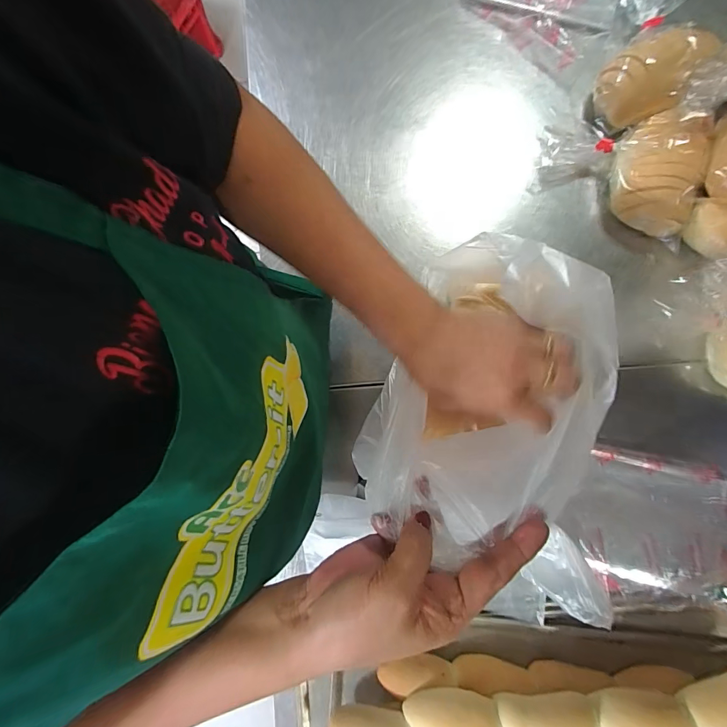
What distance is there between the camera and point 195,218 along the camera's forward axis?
7.48 inches

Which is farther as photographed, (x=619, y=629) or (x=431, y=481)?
(x=619, y=629)

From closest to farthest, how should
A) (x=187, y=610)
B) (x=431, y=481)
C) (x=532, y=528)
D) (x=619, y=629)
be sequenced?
(x=187, y=610) → (x=532, y=528) → (x=431, y=481) → (x=619, y=629)

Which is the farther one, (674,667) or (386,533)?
(674,667)

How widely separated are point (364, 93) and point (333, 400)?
1.311ft

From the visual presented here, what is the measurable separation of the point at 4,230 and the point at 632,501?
1.745 ft

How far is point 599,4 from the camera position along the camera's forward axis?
1.592 ft

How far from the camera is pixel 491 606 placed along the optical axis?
1.402 feet

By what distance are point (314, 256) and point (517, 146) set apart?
0.359m

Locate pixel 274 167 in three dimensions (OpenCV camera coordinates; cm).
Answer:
(-6.1, -13.2, 26.0)

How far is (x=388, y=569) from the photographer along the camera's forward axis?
213 mm

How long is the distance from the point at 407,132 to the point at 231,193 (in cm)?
33.2

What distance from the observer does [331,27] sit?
0.504 m

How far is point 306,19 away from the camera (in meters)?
0.505

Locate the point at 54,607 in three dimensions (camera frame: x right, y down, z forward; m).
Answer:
(-0.108, 0.085, 0.134)

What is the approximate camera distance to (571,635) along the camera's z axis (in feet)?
1.349

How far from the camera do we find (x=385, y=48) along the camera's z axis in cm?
50.4

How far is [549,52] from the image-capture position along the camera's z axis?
48.4 centimetres

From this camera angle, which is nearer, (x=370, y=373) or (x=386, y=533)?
(x=386, y=533)

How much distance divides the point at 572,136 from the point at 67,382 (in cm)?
55.7

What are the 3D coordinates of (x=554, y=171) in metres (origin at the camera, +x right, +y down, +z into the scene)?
(0.233, -0.234, 0.470)

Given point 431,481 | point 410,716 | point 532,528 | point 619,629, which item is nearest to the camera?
point 532,528

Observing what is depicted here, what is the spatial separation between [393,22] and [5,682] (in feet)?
2.265
